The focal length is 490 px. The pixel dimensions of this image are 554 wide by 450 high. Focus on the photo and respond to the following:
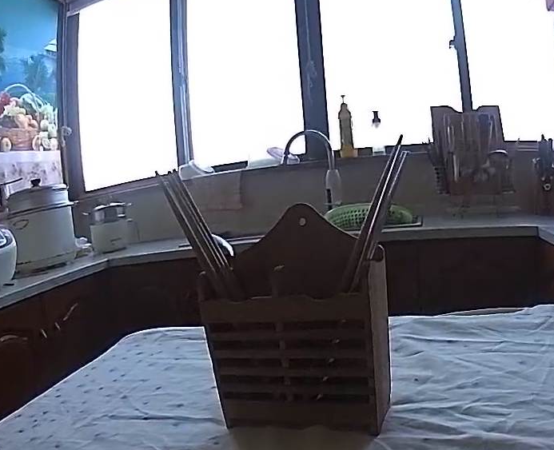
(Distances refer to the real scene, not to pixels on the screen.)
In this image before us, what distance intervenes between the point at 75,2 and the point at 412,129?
199.5 centimetres

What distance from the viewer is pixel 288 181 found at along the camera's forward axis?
2022mm

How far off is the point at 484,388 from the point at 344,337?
0.524 ft

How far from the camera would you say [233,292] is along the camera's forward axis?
0.428 meters

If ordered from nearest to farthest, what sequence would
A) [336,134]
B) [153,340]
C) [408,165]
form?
[153,340], [408,165], [336,134]

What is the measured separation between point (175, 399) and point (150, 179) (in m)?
2.021

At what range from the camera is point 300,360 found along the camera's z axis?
1.252 feet

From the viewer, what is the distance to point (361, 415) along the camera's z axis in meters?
0.366

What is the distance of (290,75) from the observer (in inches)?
87.41

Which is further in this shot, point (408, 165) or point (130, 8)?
point (130, 8)

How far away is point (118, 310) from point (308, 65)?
1323 mm

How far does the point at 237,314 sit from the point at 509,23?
2088mm

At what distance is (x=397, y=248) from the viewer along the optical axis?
140.3cm

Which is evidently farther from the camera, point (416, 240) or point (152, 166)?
point (152, 166)

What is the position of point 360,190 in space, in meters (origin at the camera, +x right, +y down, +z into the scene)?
(0.324, -0.138, 1.914)

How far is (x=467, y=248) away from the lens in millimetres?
1343

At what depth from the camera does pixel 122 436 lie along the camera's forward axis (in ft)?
1.336

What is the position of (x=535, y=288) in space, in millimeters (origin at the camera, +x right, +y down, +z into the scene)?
(747, 164, 1285)

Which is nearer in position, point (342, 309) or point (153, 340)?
point (342, 309)

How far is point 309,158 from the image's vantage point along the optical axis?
2026 mm

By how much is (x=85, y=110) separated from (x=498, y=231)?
2.184 metres

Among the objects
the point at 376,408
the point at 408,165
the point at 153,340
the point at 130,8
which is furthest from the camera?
the point at 130,8

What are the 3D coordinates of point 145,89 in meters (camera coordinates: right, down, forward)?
(-0.686, -0.713, 2.420)
